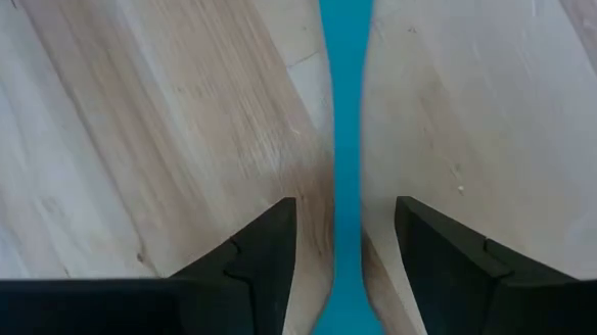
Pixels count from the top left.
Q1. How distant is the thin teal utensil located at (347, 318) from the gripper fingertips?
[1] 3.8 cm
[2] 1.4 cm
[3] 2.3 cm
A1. 1

